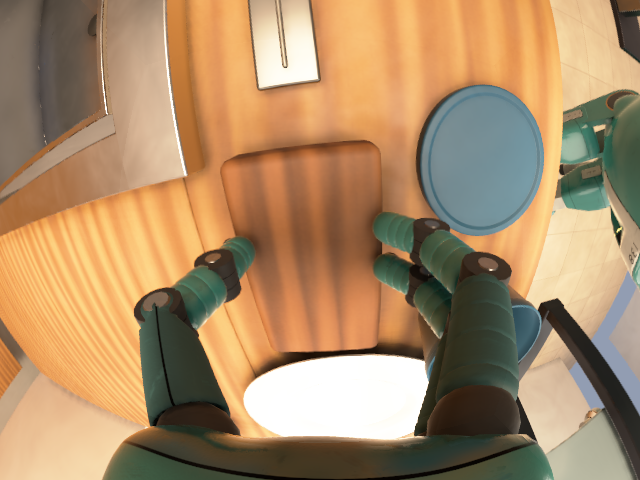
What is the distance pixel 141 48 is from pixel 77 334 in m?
0.423

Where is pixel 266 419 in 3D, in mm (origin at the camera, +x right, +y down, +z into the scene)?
(-68, 228, 269)

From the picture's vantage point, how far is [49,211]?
140 millimetres

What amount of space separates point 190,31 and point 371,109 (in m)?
0.125

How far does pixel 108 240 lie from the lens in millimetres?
179

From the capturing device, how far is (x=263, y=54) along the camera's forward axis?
0.114 metres

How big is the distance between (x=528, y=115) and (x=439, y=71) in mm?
67

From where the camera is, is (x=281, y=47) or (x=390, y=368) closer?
(x=281, y=47)

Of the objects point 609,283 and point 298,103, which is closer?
point 298,103

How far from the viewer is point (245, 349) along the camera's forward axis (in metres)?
0.226

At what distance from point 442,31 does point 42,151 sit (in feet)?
1.155

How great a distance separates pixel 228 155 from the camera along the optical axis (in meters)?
0.146

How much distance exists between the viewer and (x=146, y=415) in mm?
377

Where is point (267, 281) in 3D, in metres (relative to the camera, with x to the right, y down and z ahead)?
(-0.030, 0.024, 0.146)

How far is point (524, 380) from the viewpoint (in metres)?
1.651

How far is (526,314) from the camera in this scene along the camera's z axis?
147mm

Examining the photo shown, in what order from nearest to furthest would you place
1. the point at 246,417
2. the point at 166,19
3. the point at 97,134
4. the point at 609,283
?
1. the point at 166,19
2. the point at 97,134
3. the point at 246,417
4. the point at 609,283

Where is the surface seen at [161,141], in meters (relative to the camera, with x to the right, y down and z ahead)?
(-0.088, -0.055, 0.118)

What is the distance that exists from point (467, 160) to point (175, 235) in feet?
0.677

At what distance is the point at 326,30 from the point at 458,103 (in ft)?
0.280

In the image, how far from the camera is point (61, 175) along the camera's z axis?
0.411 ft

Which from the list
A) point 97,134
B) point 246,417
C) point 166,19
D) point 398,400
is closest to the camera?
point 166,19

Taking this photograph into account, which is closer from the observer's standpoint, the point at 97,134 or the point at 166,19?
the point at 166,19
